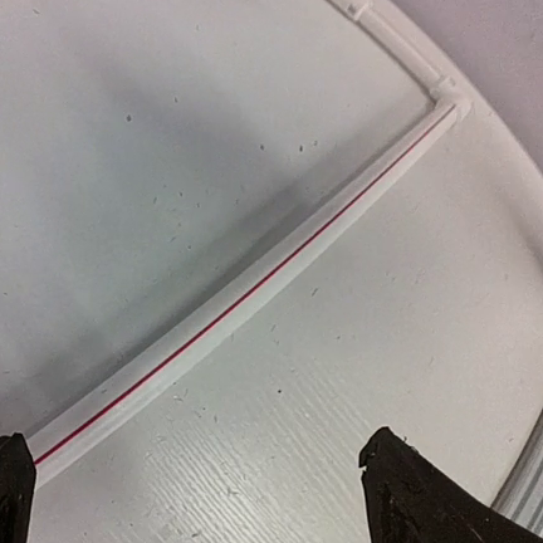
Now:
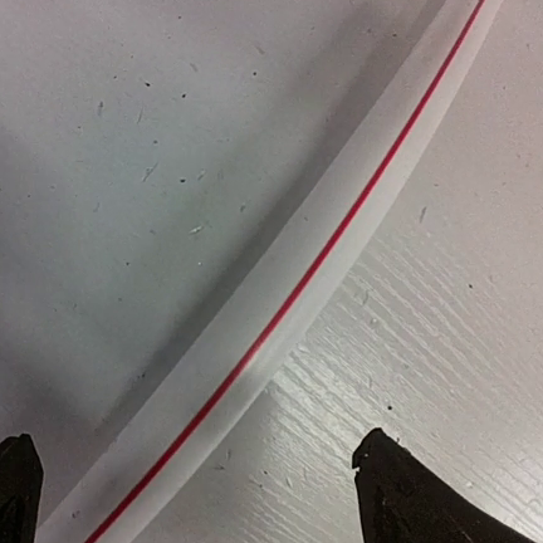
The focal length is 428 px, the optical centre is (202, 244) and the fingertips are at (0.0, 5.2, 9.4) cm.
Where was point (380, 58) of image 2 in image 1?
[293, 215]
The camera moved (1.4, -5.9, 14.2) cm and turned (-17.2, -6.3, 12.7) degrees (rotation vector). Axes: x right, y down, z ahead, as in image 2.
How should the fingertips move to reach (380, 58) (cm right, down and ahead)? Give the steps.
In image 1: (293, 215)
Lens distortion: too large to triangulate
Depth by eye ≈ 16.3 cm
Right of the camera ≈ 7.7 cm
Down from the camera ≈ -8.1 cm
From the fingertips = (right, down, depth) - fingertips = (7.7, -8.1, 16.3) - (0.0, 5.2, 9.4) = (7.7, -13.3, 6.9) cm
Would the fingertips close on that exact spot? no
